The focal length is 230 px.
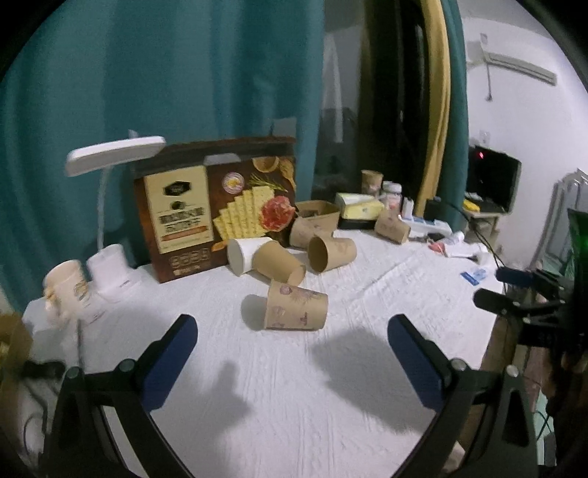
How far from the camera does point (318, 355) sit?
28.2cm

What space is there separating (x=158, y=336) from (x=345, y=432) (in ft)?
0.947

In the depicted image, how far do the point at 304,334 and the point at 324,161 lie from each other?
4.279 feet

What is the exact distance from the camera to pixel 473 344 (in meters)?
0.264

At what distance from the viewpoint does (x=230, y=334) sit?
12.18 inches

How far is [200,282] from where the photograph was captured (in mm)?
412

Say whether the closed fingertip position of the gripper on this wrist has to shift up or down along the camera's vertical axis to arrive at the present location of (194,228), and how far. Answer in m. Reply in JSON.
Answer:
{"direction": "up", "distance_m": 0.077}

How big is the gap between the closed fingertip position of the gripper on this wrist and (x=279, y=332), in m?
0.207

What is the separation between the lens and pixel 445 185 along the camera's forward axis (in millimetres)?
942

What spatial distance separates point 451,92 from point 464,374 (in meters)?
1.293

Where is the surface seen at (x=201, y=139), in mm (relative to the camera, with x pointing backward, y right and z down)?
(-436, -202, -250)

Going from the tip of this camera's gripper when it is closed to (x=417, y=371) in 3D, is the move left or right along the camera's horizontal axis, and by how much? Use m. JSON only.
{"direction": "right", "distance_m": 0.053}

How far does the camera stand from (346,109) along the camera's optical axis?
1189 millimetres

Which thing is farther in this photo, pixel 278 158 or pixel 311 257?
pixel 311 257

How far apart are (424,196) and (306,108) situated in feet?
2.608

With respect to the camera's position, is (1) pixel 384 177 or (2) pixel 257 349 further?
(1) pixel 384 177

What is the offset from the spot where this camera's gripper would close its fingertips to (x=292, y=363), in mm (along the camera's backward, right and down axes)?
(-140, 2, 113)

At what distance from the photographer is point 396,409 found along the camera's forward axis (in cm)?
20.2

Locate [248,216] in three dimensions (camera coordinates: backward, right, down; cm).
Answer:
(-45.2, -8.7, -7.1)

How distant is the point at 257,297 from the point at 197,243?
0.157 meters

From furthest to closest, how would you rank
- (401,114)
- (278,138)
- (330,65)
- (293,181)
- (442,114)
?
(330,65)
(401,114)
(442,114)
(293,181)
(278,138)

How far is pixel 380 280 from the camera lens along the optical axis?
0.429 meters

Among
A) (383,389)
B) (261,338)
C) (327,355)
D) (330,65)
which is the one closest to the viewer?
(383,389)

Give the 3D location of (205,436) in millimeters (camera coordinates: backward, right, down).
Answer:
(-170, -93, 201)

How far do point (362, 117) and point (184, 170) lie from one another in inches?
46.95

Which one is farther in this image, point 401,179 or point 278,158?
point 401,179

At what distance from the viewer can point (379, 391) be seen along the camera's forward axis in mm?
228
